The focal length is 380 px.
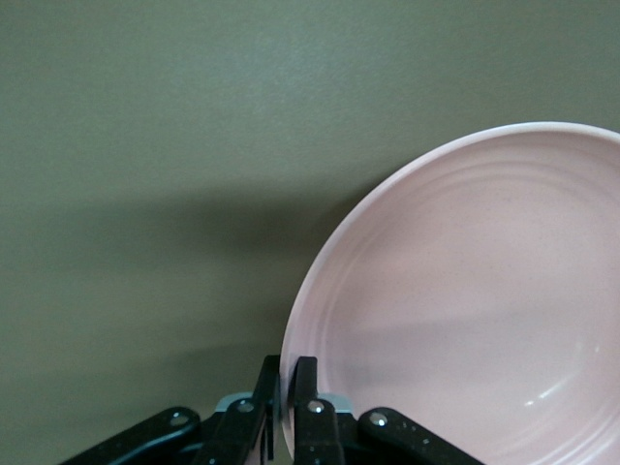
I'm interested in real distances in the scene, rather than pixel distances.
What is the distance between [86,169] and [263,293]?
0.279 feet

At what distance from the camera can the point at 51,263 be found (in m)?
0.151

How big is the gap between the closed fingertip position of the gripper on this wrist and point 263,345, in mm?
19

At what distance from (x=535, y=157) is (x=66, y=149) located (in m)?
0.181

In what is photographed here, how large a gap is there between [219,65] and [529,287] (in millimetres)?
158

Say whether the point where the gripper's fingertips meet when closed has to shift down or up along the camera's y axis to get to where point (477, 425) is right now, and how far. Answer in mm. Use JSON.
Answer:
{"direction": "down", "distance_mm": 27}

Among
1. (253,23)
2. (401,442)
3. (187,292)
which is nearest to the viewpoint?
(401,442)

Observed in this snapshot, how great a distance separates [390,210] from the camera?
0.147m

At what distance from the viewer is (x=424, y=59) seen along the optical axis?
0.474 ft

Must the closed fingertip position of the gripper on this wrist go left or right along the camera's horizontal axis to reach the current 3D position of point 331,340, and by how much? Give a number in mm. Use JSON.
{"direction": "right", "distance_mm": 18}

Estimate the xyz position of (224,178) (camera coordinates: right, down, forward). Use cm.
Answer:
(-3.5, -2.3, 14.9)

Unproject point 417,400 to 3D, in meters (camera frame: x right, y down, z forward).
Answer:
(0.047, 0.075, 0.170)

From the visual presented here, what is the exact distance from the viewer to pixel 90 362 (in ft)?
0.534

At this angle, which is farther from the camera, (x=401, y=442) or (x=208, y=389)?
(x=208, y=389)

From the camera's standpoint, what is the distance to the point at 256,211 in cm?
15.3

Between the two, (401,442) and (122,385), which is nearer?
(401,442)

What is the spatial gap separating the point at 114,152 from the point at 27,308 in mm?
76

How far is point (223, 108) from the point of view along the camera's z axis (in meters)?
0.143

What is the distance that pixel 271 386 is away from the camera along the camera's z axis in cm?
13.5

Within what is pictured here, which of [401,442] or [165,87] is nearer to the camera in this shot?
[401,442]

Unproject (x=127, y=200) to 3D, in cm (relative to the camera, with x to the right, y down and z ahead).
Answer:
(-7.4, -1.4, 14.8)

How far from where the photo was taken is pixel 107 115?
5.51 inches

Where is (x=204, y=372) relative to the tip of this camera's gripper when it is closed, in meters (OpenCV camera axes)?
(-0.038, -0.001, 0.004)

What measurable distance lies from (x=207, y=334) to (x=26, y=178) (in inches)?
3.69

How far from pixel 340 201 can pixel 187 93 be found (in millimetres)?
72

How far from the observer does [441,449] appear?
0.095 m

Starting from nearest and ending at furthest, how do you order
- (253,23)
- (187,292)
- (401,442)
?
1. (401,442)
2. (253,23)
3. (187,292)
